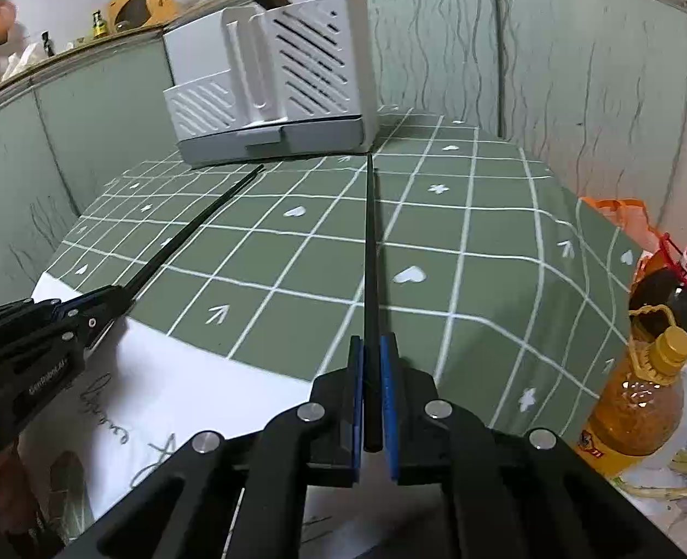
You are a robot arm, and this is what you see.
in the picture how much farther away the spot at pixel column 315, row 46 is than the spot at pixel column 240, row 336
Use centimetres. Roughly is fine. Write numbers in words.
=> Nine centimetres.
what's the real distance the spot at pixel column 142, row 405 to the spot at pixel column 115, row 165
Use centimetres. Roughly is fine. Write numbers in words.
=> Eighty-six centimetres.
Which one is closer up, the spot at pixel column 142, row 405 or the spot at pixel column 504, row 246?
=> The spot at pixel column 142, row 405.
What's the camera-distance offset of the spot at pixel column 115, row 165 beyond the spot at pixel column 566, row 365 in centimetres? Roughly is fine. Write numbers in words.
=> Fifty-five centimetres.
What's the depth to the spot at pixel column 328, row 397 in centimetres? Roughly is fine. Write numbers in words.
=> Nine centimetres.
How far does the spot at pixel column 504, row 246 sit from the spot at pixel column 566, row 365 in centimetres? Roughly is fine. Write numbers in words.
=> Eight centimetres.
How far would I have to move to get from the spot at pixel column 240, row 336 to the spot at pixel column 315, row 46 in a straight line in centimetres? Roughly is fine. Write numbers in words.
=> Twenty-six centimetres.
